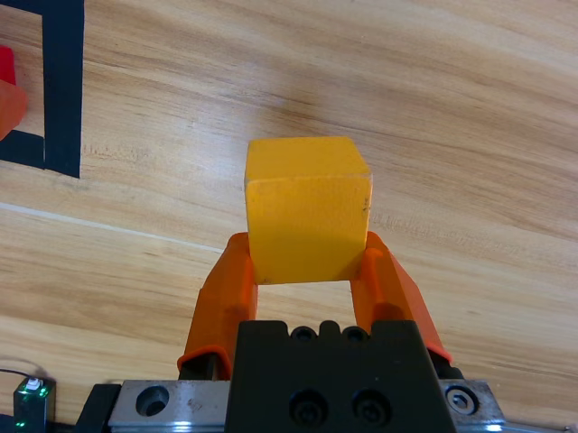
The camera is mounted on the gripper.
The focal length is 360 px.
the point at (x=252, y=270) distance from lens: 12.5 cm
camera-to-point at (x=44, y=198) distance: 21.6 cm
depth at the point at (x=67, y=231): 22.6 cm
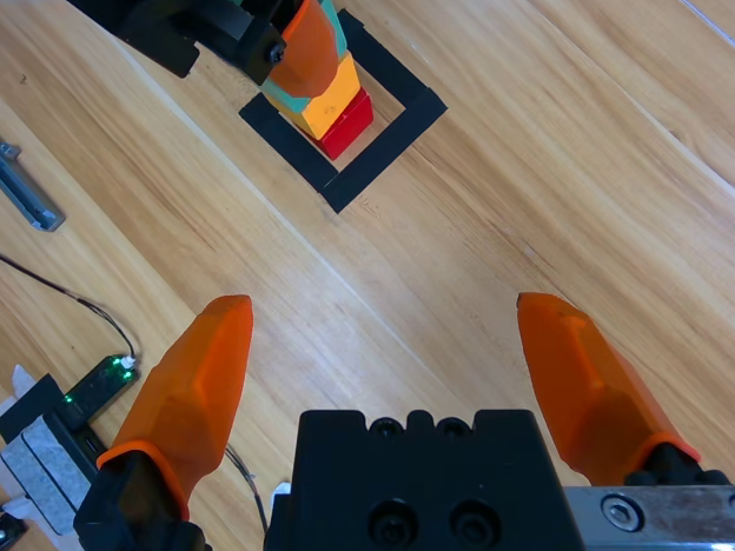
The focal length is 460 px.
the point at (x=153, y=25) distance from lens: 12.5 cm
camera-to-point at (x=287, y=99) distance: 20.4 cm
depth at the point at (x=518, y=512): 6.4 cm
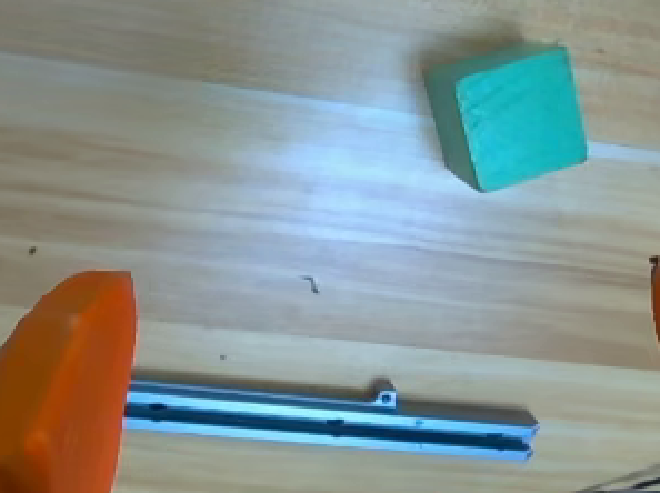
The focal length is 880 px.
the point at (x=78, y=45) distance from lens: 30.4 cm
camera-to-point at (x=394, y=256) distance: 34.0 cm
depth at the point at (x=596, y=240): 35.0 cm
